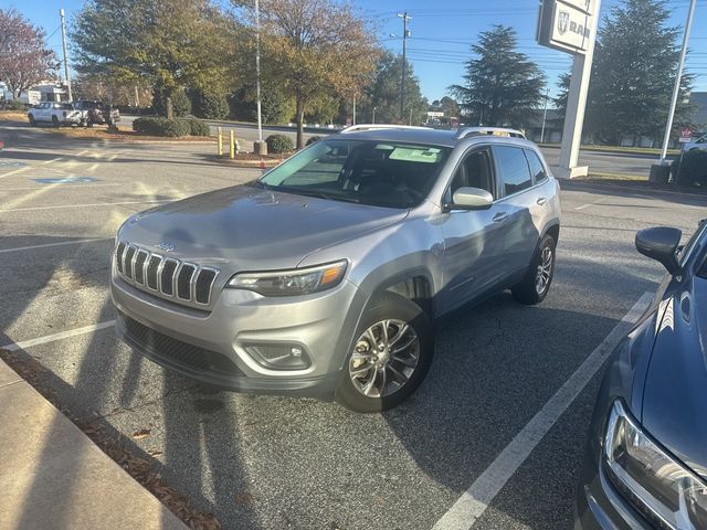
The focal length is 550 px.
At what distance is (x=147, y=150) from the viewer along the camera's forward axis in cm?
2502

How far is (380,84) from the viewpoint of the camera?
7519cm

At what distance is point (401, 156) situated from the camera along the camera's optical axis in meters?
4.16

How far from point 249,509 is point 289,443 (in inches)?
21.9

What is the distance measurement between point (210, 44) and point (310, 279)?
92.7ft

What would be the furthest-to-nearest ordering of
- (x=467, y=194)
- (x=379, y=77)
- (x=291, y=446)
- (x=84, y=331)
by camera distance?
1. (x=379, y=77)
2. (x=84, y=331)
3. (x=467, y=194)
4. (x=291, y=446)

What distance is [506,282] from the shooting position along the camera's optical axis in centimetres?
471

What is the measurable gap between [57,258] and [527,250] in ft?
17.3

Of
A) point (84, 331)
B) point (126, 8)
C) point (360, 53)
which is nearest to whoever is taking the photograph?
point (84, 331)

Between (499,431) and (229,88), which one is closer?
(499,431)

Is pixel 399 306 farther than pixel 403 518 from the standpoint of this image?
Yes

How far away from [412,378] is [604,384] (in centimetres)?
143

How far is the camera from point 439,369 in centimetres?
400

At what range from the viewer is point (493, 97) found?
59.4 metres

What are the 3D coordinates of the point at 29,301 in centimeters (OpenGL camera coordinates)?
(-295, -34, -500)

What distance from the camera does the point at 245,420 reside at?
324 centimetres

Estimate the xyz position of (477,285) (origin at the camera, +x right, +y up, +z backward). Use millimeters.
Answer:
(941, -155, -4160)

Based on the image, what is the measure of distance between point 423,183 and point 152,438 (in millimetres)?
2335

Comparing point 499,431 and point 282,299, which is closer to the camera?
point 282,299

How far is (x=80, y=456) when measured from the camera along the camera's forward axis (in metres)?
2.73

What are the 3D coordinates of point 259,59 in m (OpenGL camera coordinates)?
(-3.36, 7.33, -19.55)

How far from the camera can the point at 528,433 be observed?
3.23 metres

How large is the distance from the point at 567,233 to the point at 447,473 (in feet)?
24.9
